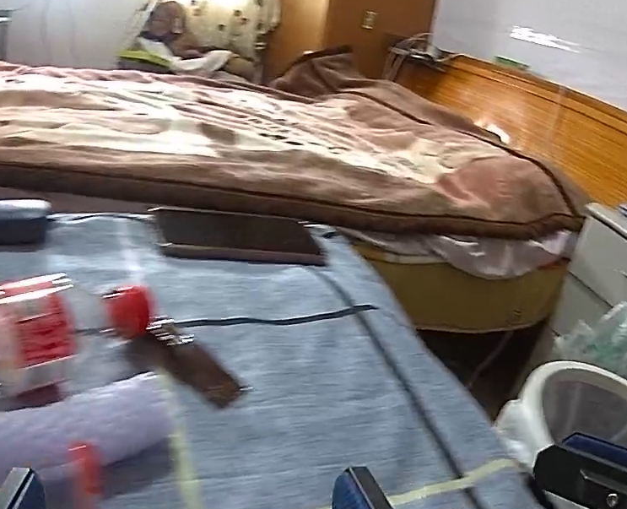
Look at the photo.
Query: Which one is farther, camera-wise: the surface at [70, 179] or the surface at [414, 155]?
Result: The surface at [414, 155]
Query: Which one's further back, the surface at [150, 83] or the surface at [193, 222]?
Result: The surface at [150, 83]
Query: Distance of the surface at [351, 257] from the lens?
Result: Around 20.2 inches
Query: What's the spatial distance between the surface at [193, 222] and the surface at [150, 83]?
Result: Around 59.6 inches
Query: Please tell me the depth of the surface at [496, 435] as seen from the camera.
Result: Around 12.2 inches
